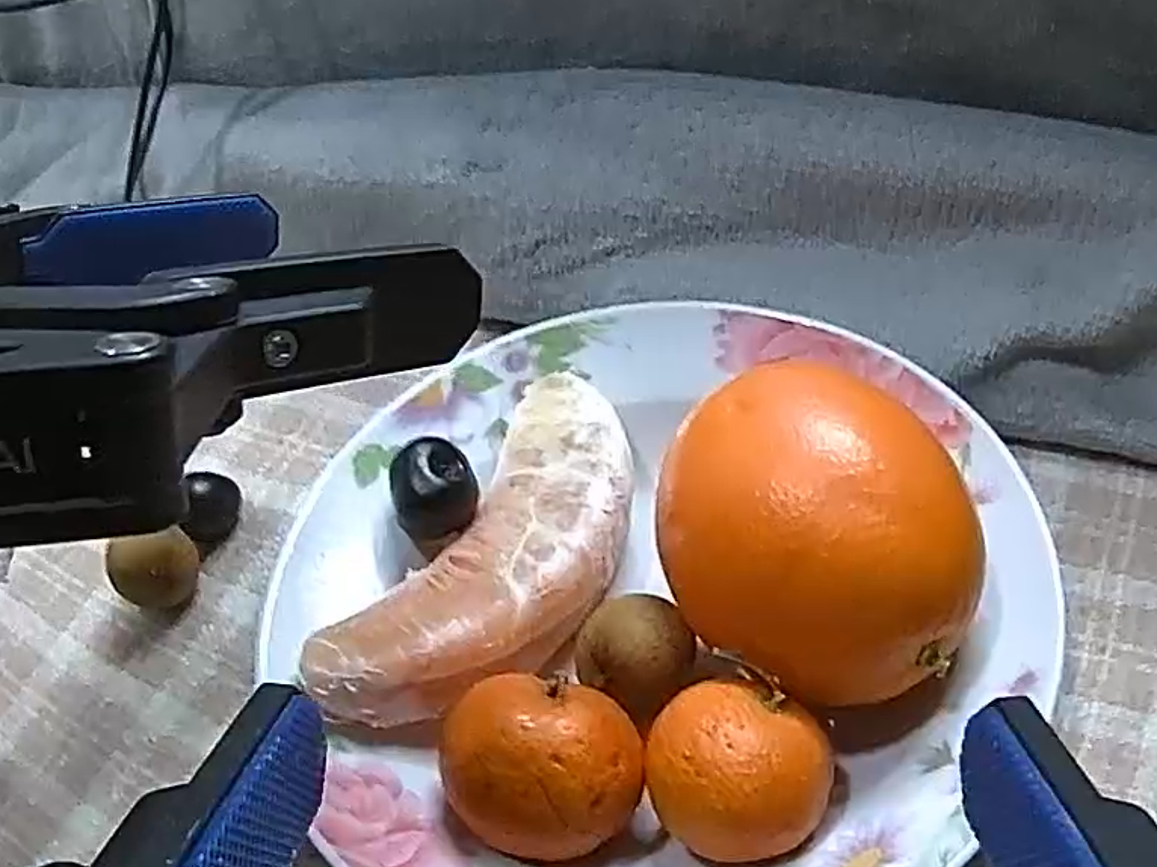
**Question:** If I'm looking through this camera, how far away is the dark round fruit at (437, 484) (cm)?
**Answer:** 21.8 cm

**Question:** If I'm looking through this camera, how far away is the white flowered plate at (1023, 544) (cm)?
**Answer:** 19.3 cm

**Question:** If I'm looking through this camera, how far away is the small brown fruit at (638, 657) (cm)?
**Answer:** 19.3 cm

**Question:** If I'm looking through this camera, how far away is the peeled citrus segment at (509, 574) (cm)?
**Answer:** 20.6 cm

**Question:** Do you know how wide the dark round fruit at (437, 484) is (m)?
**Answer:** 0.022 m

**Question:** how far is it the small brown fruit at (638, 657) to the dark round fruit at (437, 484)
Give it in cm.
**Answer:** 6.5 cm

